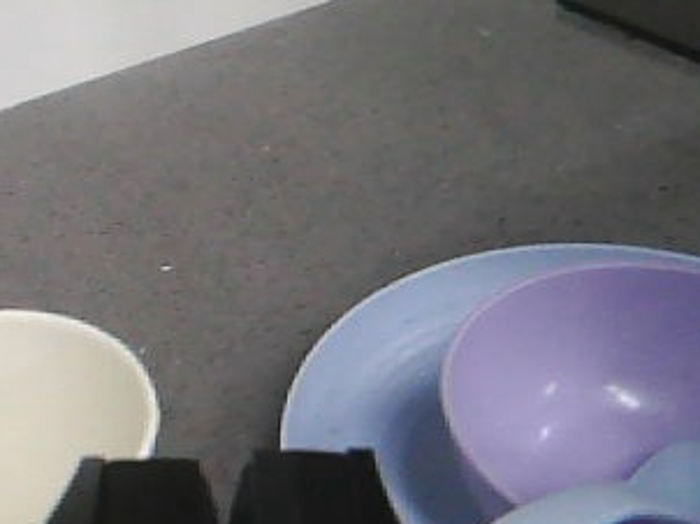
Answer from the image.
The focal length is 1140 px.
From the viewpoint of this photo, the spot at x=392, y=212 is 56.1 centimeters away.
The spot at x=392, y=381 lies at roughly 44.0 centimeters from the camera.
The distance from the camera to the spot at x=339, y=506 is 10.1 centimeters.
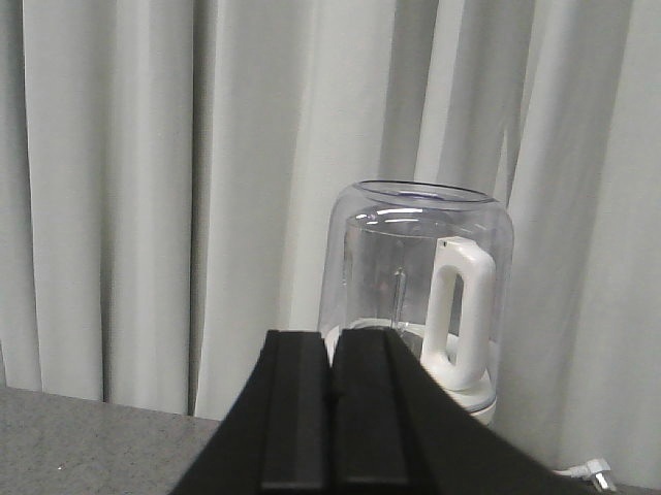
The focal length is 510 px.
From the viewpoint of this photo, the spot at x=642, y=165 is 60.9 centimeters away.
The spot at x=60, y=232 lies at roughly 70.3 centimeters from the camera.
The distance from the camera to the spot at x=39, y=143 is 67.6 centimeters.
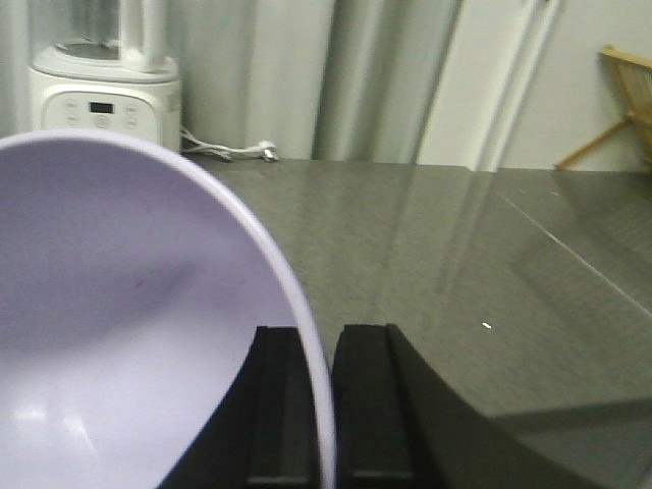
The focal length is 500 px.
From the viewpoint of this photo, the spot at x=366, y=40 is 92.3 centimeters away.
The spot at x=459, y=242 lies at roughly 79.7 centimeters from the camera.
The distance from the camera to the spot at x=216, y=433 is 7.8 centimeters.
